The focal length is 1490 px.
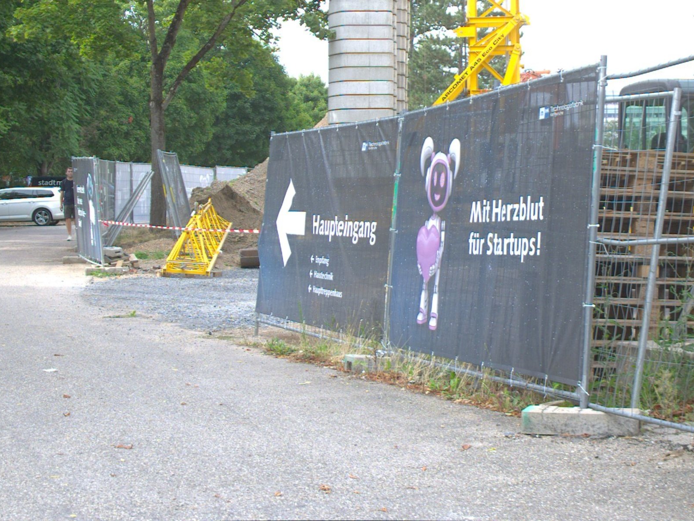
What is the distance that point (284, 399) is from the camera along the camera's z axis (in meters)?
10.4

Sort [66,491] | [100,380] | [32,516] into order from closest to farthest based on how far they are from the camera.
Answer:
[32,516], [66,491], [100,380]

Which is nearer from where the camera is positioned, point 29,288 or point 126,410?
point 126,410

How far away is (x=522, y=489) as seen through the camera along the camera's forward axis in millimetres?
7083

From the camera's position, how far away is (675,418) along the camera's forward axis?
8522 mm

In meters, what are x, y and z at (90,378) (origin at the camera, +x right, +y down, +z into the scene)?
(-2.01, 0.91, 11.58)

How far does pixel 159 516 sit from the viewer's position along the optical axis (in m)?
6.68

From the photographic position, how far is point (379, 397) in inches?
408

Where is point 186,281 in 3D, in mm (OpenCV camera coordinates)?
(-2495, 329, 23050)

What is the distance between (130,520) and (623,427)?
2909 mm

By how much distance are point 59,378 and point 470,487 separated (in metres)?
5.26

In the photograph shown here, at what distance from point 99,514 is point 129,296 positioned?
14.2 meters

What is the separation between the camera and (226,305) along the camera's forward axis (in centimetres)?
1969

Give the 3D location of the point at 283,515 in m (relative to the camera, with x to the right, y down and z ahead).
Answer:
(-0.28, 1.12, 6.59)

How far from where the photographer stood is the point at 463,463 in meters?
7.77

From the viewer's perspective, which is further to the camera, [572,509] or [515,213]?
[515,213]

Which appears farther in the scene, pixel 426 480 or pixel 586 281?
pixel 586 281

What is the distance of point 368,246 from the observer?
12171 mm

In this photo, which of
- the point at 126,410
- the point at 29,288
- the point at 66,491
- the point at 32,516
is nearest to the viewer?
the point at 32,516

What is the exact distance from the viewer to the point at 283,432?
8.82 m

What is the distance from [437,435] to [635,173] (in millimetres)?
2869

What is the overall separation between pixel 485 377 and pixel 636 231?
1.63m

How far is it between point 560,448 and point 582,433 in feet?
0.48
